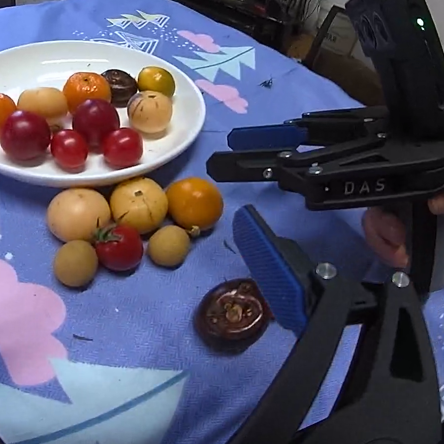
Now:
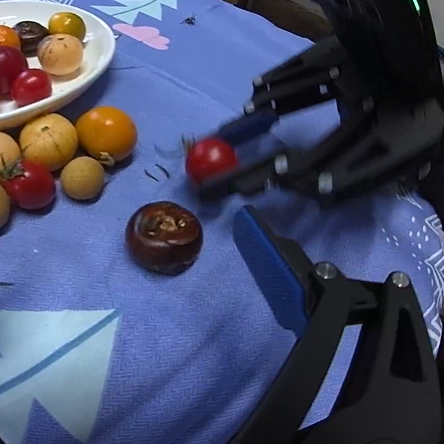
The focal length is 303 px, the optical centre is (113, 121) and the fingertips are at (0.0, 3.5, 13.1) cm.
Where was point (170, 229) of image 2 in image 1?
[235, 318]
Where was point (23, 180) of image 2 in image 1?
[115, 244]
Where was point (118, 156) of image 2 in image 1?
[204, 227]
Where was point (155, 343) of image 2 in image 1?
[215, 402]
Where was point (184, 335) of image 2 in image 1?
[241, 397]
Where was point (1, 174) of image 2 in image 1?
[95, 237]
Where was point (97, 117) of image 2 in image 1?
[189, 188]
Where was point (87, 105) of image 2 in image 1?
[176, 169]
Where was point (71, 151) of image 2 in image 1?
[161, 218]
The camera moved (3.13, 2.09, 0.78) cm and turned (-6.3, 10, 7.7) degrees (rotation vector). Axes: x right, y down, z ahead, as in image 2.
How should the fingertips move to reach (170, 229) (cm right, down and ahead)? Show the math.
In image 1: (235, 318)
Lens distortion: too large to triangulate
Depth ≈ 14.9 cm
Right of the camera ≈ 2.9 cm
Down from the camera ≈ 5.6 cm
From the fingertips = (right, down, depth) - fingertips = (2.9, 5.6, 14.9) - (0.0, 3.5, 13.1) = (2.9, 2.1, 1.8) cm
Between the fingers? no
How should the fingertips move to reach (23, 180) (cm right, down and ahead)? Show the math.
In image 1: (115, 244)
Lens distortion: too large to triangulate
Depth ≈ 16.2 cm
Right of the camera ≈ -5.1 cm
Down from the camera ≈ 3.3 cm
From the fingertips = (right, down, depth) - fingertips = (-5.1, 3.3, 16.2) - (0.0, 3.5, 13.1) = (-5.1, -0.2, 3.1) cm
Between the fingers? no
